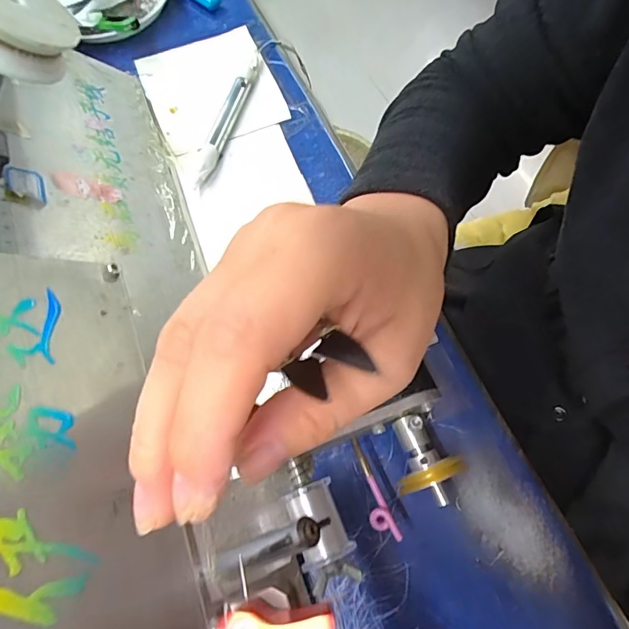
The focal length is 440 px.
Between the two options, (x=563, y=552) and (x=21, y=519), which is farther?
(x=563, y=552)

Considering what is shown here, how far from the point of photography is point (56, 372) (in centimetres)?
16.8

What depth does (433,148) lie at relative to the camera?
234 millimetres

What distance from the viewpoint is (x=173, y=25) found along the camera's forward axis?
1.435 ft

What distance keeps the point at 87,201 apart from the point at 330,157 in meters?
0.186

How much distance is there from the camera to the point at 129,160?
1.065 feet

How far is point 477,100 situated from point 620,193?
100mm

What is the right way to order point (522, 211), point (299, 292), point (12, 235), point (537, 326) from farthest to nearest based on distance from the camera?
point (522, 211), point (537, 326), point (12, 235), point (299, 292)

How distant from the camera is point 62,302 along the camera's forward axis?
0.608 feet

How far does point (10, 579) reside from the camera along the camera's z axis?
5.08 inches

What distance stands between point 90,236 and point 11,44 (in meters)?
0.109

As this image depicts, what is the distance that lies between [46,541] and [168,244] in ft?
0.665

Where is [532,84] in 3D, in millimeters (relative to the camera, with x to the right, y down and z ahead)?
(129, -137, 258)

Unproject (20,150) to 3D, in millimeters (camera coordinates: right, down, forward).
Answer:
(-177, -99, 263)

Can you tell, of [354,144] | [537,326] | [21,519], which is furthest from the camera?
[354,144]

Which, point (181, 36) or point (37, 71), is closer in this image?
point (37, 71)

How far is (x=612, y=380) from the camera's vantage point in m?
0.245

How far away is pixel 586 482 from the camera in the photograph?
1.138ft

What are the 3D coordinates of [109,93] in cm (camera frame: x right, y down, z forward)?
(-16.6, -18.0, 35.3)

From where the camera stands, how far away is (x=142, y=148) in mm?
343

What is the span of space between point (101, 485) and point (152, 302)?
0.132 meters

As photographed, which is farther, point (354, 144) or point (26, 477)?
point (354, 144)

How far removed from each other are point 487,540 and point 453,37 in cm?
283.3
